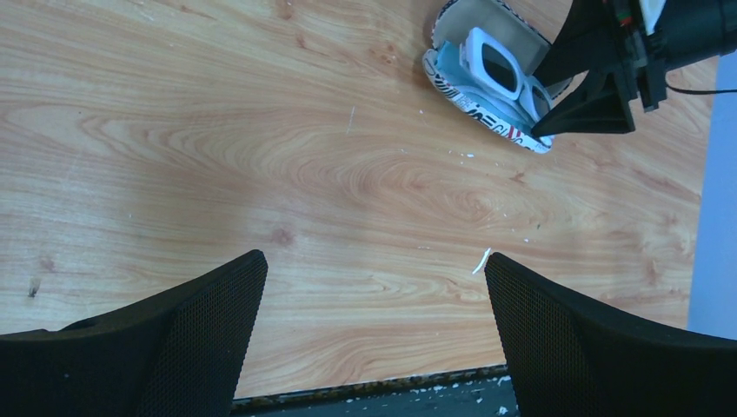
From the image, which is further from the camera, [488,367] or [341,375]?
[488,367]

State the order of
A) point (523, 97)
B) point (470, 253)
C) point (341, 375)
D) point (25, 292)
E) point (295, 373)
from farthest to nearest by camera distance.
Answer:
point (470, 253), point (523, 97), point (341, 375), point (295, 373), point (25, 292)

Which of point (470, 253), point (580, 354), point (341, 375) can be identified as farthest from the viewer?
point (470, 253)

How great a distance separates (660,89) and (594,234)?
0.26 meters

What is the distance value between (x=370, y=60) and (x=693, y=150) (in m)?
0.65

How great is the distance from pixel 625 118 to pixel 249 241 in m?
0.30

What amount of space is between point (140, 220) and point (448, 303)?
10.43 inches

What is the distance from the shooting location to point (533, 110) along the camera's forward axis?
330mm

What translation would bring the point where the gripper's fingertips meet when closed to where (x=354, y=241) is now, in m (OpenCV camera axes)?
(-0.016, 0.005, 0.153)

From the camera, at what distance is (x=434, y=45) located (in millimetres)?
316

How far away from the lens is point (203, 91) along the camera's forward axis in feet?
0.78

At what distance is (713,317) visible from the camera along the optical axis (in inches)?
26.30

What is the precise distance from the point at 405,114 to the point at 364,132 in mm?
44

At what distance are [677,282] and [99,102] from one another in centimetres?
81.9

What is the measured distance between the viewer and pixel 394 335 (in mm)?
328

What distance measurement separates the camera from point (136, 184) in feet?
0.73

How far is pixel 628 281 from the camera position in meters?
0.55

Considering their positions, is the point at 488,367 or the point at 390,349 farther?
the point at 488,367

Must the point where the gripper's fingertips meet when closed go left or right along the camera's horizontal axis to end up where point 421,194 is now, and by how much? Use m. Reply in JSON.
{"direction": "right", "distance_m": 0.042}

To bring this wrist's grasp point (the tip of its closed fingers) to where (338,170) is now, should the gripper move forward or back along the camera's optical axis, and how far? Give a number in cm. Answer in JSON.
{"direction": "forward", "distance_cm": 14.3}

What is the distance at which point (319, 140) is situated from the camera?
0.28m

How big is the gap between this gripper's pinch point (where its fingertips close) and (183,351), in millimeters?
78

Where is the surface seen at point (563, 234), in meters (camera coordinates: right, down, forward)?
(0.228, 0.028, 0.451)

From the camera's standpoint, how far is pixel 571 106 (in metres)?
0.29

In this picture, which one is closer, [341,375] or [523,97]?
[341,375]

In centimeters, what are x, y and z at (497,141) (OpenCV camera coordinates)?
(12.5, -7.3, 38.3)

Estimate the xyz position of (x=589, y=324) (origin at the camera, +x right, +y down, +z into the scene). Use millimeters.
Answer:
(45, 24, 78)
